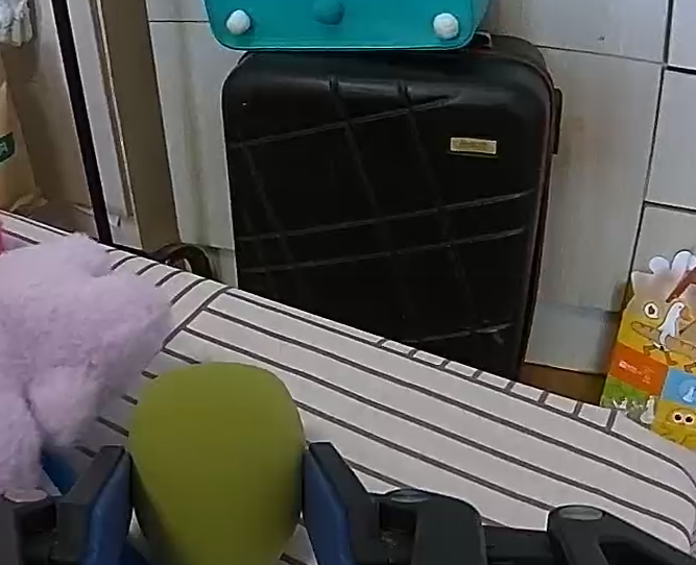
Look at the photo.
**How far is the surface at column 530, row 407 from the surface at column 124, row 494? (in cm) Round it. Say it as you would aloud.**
twelve centimetres

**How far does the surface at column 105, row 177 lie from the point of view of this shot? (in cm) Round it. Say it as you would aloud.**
one hundred thirty-six centimetres

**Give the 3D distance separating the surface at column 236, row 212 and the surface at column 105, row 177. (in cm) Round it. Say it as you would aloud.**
fifty-seven centimetres

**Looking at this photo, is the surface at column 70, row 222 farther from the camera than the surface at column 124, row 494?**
yep

